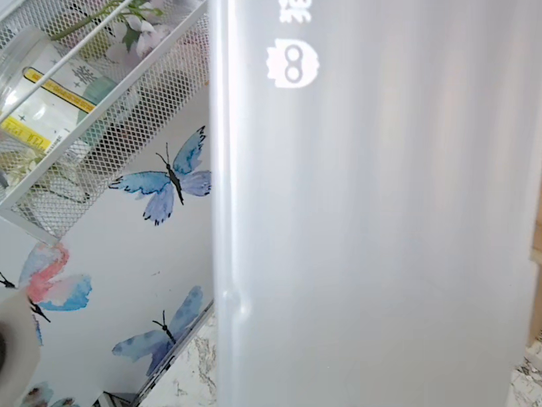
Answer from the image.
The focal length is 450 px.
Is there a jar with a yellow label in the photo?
Yes, there is a jar with a yellow label at the upper left.
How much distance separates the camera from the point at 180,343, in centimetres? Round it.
73
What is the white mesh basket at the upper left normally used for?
Holding and organizing small items
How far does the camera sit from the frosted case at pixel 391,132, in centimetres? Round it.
9
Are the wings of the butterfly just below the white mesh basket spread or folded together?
Spread
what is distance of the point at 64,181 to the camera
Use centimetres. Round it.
40
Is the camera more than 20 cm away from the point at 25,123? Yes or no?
yes
